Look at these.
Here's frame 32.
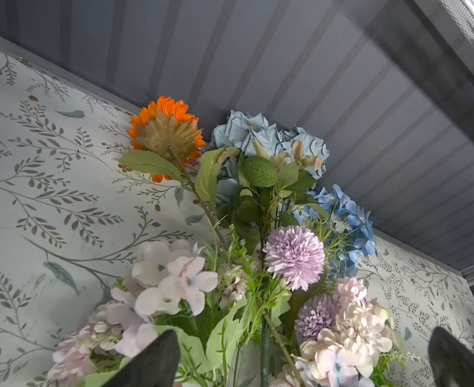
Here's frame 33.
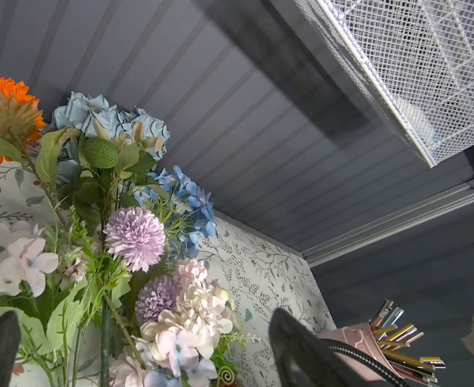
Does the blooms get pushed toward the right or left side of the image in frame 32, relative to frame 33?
Right

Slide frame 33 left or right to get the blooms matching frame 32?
Right

